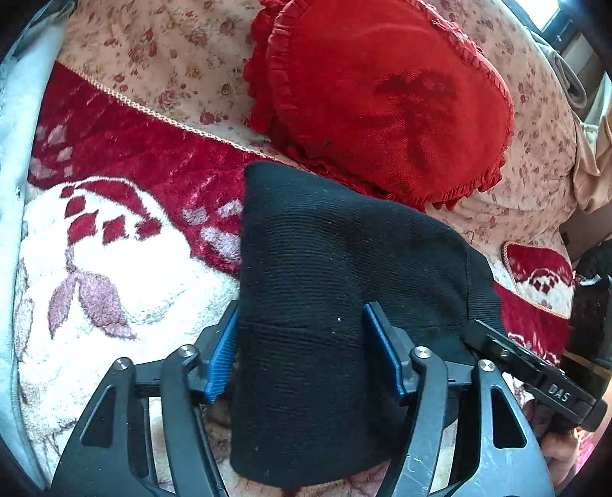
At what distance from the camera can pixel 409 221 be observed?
13.5 cm

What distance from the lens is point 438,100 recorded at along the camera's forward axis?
0.193m

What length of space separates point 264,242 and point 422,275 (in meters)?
0.102

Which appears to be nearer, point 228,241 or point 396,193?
point 228,241

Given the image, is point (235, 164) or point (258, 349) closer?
point (258, 349)

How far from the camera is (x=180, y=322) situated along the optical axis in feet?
0.373

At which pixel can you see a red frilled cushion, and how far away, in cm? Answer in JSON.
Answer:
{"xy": [386, 99], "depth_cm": 20.1}

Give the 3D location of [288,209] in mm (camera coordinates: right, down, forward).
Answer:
(-6, -18, 103)

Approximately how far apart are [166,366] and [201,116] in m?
0.333

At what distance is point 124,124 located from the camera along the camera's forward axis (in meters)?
0.167

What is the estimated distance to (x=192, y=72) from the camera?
241mm

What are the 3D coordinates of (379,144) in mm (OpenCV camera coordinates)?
(87, -121, 241)

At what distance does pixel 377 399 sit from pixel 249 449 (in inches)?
2.34

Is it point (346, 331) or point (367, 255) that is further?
point (367, 255)

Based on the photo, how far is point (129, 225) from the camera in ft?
0.440

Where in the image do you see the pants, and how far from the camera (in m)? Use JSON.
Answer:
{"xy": [336, 291], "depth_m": 0.096}

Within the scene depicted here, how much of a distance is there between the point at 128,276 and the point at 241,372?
9.8cm

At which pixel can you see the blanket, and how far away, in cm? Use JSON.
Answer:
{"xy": [126, 268], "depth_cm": 11.9}

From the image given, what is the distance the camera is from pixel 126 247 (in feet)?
0.412

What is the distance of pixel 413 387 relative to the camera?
0.061 metres
